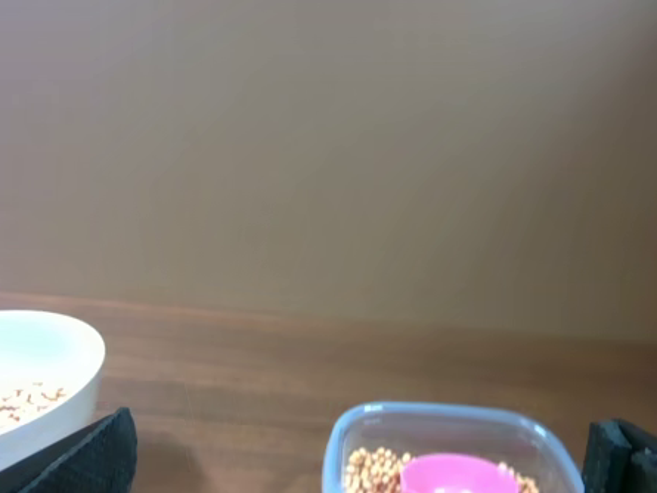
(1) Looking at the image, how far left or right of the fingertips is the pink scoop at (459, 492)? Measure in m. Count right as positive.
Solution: +0.062
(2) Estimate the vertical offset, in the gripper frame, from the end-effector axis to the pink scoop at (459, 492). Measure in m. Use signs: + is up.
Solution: -0.207
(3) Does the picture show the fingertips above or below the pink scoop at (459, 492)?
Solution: Above
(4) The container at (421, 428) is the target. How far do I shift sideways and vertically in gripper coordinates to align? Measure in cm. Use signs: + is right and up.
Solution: [+3.7, -18.3]
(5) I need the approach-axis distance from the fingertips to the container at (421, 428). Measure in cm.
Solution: 19.7
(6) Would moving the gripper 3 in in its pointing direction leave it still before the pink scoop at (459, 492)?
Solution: Yes
